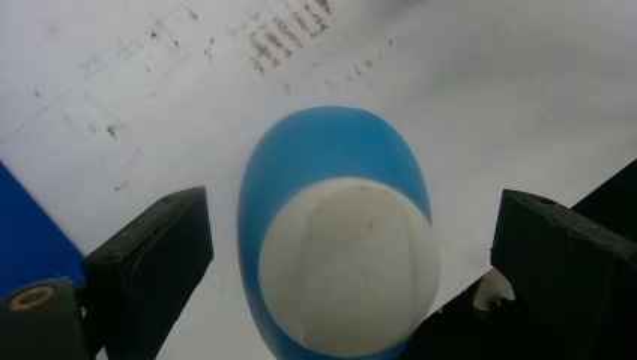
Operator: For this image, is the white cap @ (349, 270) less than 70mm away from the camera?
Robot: Yes.
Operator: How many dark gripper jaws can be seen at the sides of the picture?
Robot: Two
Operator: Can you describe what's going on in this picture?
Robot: A rounded blue object with a pale, circular white end sits in the middle of the view, between the dark jaws of a gripper. Behind it is a white surface marked with reddish-brown smudges and a faint blue line. There is a bright blue area at the left edge and a black area at the lower right.
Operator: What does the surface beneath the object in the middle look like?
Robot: White with reddish-brown smudges
